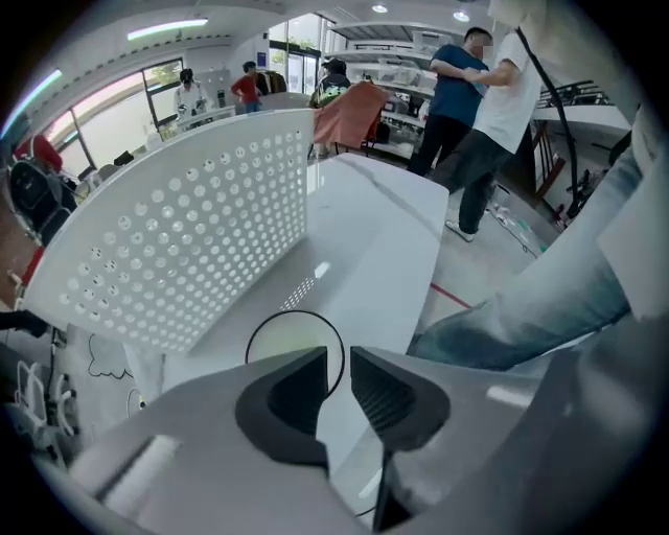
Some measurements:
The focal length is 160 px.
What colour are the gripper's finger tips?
Black
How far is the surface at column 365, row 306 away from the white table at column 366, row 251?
The distance is about 11.7 cm.
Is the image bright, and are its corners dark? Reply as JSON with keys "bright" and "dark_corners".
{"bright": true, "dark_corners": true}
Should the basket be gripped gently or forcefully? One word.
Gently
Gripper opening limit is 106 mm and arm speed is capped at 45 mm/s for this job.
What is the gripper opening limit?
The gripper opening limit is 106 mm.
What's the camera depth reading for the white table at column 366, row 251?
That's 31.3 cm.
